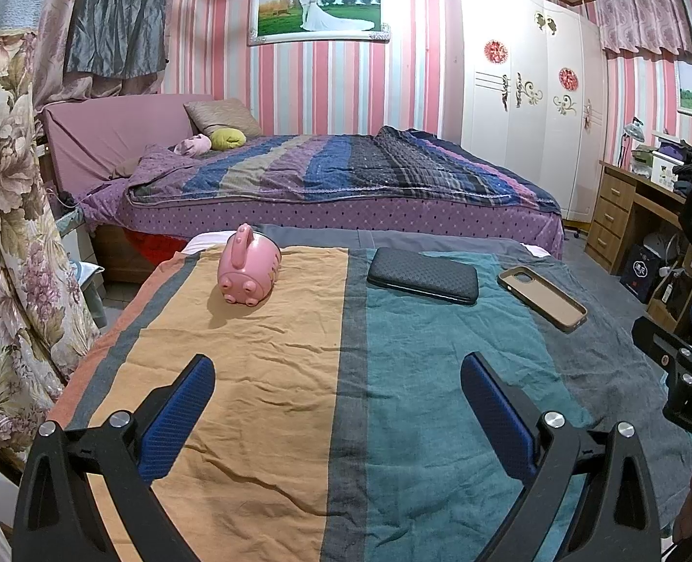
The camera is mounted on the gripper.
Looking through the camera, pixel (x=270, y=293) is about 0.38 meters away.
The estimated distance from the pink piggy bank at (x=249, y=273) to pixel (x=509, y=86) is 2.49 meters.
Pixel (x=167, y=194) and the pink piggy bank at (x=249, y=273) differ in depth, and the closer of them is the pink piggy bank at (x=249, y=273).
In this photo, of pixel (x=224, y=478) and pixel (x=201, y=72), the one closer to the camera is pixel (x=224, y=478).
Seen from the camera, pixel (x=579, y=180) lies at a depth of 1.99 meters.
The distance between the lens and pixel (x=527, y=172) is 2.06 meters.
In camera coordinates, pixel (x=509, y=86) has a depth of 1.73 meters.
Going straight from pixel (x=270, y=293) to pixel (x=527, y=172) covers 2.50 meters.
